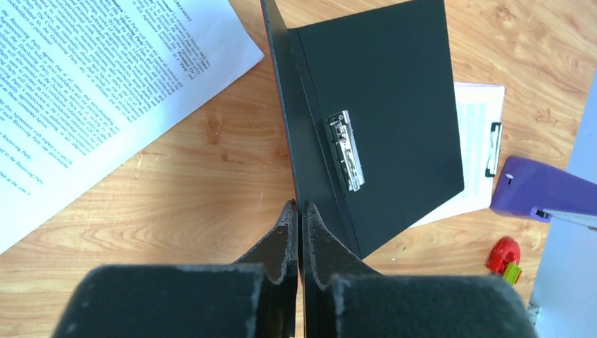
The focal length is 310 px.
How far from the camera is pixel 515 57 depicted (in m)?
0.521

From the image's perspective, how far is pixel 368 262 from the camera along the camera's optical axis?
44.5cm

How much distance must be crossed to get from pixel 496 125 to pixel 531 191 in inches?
5.05

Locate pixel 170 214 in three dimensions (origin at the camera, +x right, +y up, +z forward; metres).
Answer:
(-0.135, -0.043, 0.306)

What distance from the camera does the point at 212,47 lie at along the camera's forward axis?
0.971 ft

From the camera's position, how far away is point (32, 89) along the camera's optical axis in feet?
0.788

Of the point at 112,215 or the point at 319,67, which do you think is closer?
the point at 112,215

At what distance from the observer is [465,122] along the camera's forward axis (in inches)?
19.19

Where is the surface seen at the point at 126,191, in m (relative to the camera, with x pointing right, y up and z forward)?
(-0.167, -0.019, 0.284)

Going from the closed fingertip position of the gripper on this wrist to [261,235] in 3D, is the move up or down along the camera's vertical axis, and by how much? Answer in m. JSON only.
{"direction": "down", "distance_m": 0.057}

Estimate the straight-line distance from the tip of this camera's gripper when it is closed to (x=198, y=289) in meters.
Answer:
0.117

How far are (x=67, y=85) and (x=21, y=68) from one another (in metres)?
0.030

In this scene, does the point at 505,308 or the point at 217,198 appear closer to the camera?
the point at 505,308

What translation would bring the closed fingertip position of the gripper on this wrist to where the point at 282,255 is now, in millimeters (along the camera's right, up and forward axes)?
(-4, -5, -67)

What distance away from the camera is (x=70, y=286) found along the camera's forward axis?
0.277 metres

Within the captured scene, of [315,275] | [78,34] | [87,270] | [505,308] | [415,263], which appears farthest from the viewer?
[415,263]

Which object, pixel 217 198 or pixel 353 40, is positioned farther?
pixel 353 40

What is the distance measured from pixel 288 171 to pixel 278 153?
2.6 centimetres

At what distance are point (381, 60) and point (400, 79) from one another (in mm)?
40

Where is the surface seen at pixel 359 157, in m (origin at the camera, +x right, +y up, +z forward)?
(0.069, 0.018, 0.382)

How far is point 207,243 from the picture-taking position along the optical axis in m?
0.329

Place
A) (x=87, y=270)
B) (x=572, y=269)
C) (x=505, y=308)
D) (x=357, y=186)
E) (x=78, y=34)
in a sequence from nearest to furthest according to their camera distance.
1. (x=505, y=308)
2. (x=78, y=34)
3. (x=87, y=270)
4. (x=357, y=186)
5. (x=572, y=269)

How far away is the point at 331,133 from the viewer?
14.02 inches

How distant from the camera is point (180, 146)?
29.9 centimetres

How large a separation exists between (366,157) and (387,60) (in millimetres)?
125

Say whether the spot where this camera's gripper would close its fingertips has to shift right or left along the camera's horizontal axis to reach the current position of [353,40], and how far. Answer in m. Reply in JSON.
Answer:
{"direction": "right", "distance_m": 0.059}

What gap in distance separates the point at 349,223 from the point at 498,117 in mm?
348
